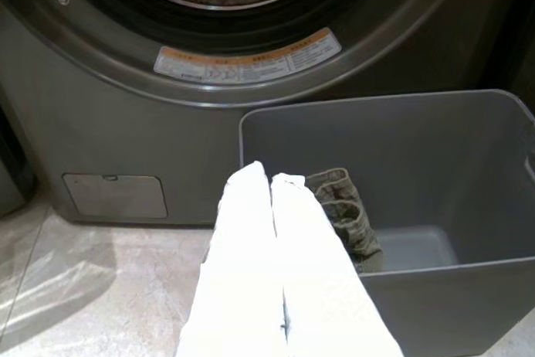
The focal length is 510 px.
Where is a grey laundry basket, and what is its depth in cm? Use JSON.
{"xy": [485, 219], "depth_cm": 74.3}
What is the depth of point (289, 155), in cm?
71.9
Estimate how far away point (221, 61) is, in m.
0.670
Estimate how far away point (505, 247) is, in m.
0.693
